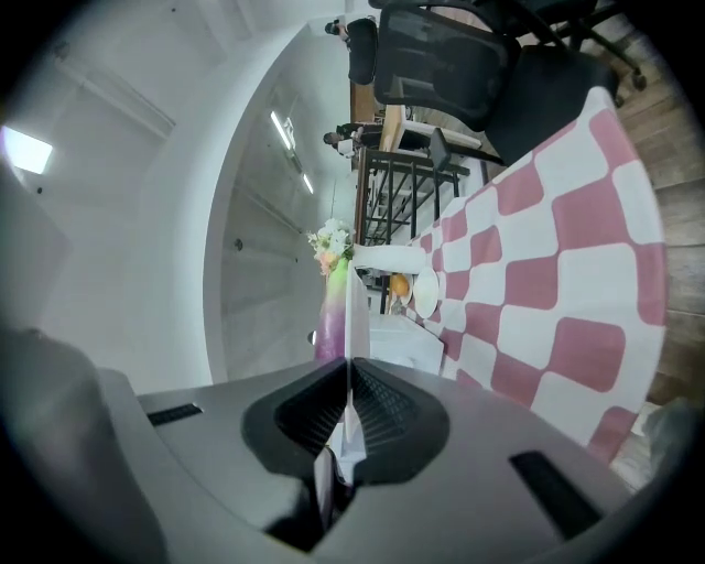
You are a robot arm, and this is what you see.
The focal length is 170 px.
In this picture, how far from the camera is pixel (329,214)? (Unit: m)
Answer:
~5.609 m
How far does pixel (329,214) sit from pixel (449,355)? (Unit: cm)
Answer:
~593.4 cm
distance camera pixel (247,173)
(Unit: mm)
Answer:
~2675 mm
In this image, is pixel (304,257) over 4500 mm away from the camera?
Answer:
Yep
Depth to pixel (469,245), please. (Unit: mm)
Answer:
~288 mm
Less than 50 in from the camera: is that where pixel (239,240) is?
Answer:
Nope
